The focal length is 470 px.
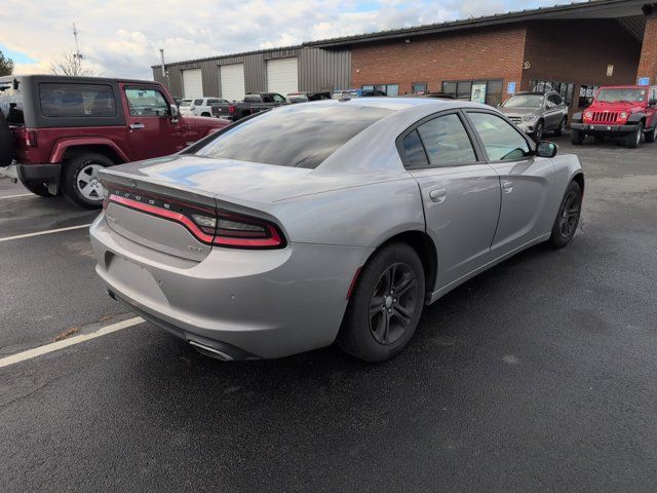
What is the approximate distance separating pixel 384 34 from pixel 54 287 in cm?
2647

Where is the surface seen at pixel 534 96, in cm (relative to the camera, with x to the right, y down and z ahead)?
(753, -550, 1734)

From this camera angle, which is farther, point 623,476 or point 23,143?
point 23,143

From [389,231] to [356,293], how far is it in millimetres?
383

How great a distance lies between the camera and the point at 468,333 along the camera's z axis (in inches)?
130

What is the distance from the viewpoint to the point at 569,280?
424cm

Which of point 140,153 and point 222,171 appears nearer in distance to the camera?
point 222,171

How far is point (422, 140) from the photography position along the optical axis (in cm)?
311

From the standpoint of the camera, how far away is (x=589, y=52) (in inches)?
1117

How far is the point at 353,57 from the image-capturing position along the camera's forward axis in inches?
1188

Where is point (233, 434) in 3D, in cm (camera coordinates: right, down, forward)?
(-46, 91, 230)

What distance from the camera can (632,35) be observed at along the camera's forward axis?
107 feet

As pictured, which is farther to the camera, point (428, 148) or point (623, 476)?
point (428, 148)

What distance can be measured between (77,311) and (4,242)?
2597 millimetres

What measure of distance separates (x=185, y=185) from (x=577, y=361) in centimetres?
254

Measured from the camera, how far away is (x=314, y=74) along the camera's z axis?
3319 cm

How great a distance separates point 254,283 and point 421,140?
1.61 metres

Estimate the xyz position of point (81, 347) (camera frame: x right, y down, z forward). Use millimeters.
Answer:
(-1617, 662, 3105)

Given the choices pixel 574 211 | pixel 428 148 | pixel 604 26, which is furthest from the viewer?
pixel 604 26

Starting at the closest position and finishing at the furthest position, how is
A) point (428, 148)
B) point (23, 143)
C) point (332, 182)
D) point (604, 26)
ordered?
point (332, 182) → point (428, 148) → point (23, 143) → point (604, 26)

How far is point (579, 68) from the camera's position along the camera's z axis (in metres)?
27.8

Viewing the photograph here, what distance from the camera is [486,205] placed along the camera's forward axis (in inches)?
135

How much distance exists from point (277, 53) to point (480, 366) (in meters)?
36.5
